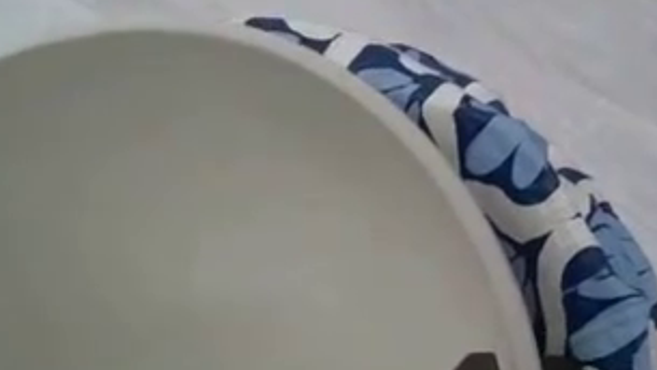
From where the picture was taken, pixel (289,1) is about 247 mm away.
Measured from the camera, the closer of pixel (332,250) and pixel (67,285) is pixel (332,250).
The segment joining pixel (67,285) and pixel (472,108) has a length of 92 mm.
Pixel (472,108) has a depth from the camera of 134 mm.
